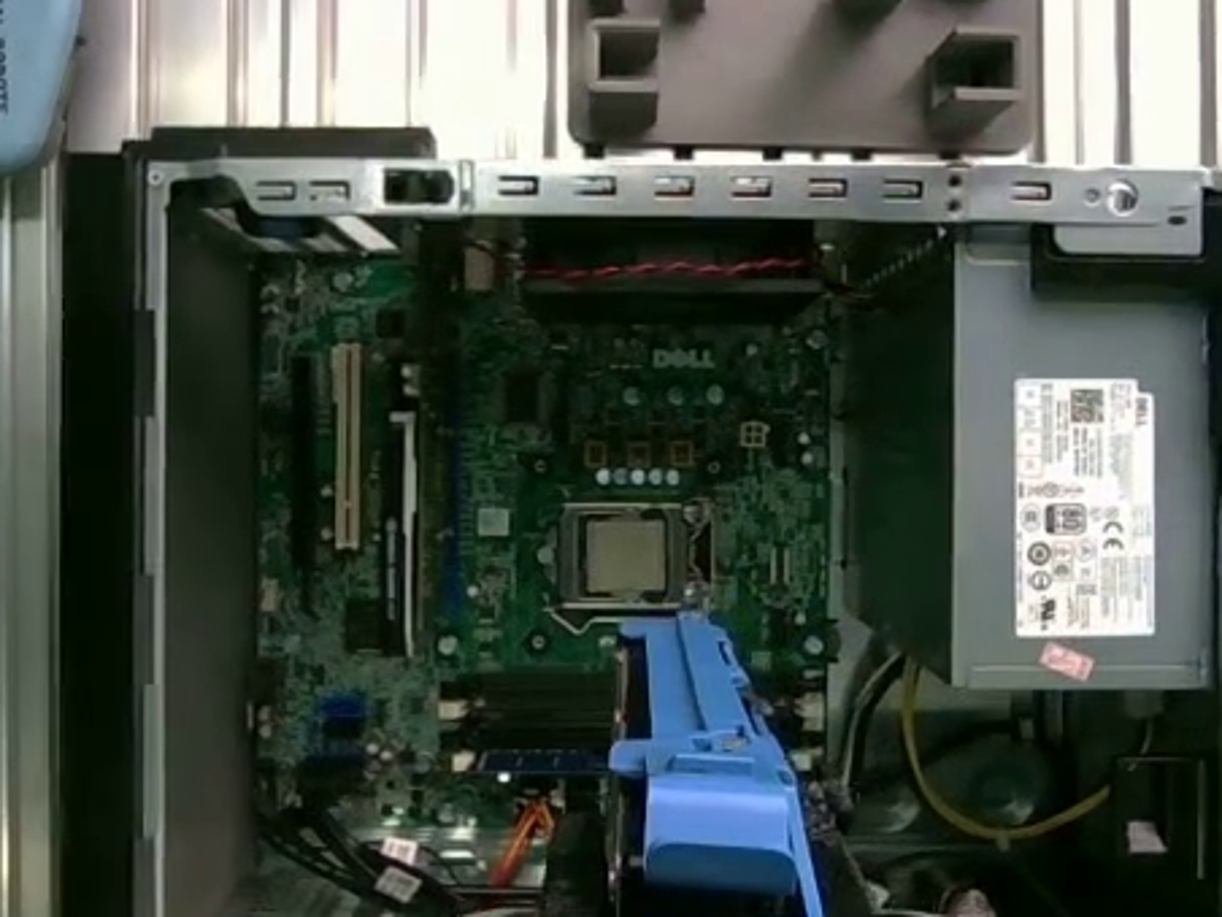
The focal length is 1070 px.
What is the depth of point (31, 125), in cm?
42.8
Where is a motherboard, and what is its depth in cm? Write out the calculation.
Pixel: (504, 477)
Opposite edges: (260, 535), (831, 535)
Span in the image = 831 - 260 = 571 px
Real span ≈ 24.3 cm
Distance from the camera = focal length * real span / span in the image = 1070 * 24.3 / 571 = 45.5 cm
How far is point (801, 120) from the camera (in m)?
0.470
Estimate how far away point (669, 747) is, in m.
0.154
